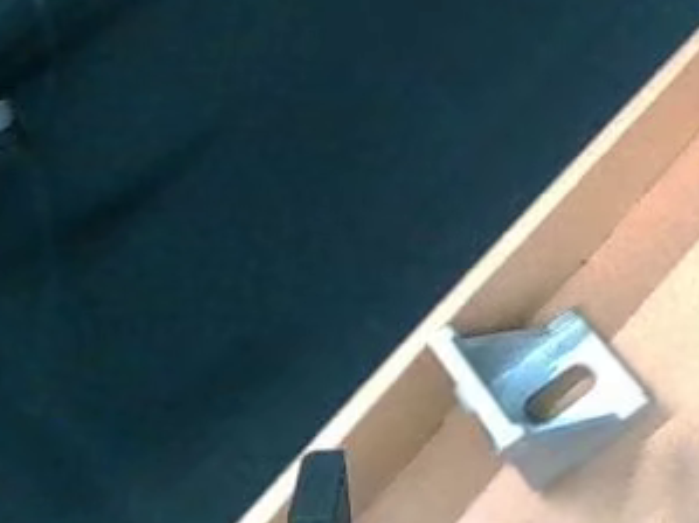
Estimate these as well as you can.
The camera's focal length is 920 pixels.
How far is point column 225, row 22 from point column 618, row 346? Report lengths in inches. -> 8.1 inches
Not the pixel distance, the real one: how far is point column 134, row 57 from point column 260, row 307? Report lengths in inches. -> 5.2 inches
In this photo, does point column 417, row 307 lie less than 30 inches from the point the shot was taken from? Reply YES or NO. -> YES
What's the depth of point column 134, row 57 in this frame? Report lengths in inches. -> 14.7 inches
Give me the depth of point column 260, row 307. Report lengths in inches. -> 11.9 inches
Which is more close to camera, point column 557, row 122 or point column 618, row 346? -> Point column 618, row 346
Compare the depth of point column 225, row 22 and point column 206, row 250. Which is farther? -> Point column 225, row 22
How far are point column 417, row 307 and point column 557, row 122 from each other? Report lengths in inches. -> 3.1 inches
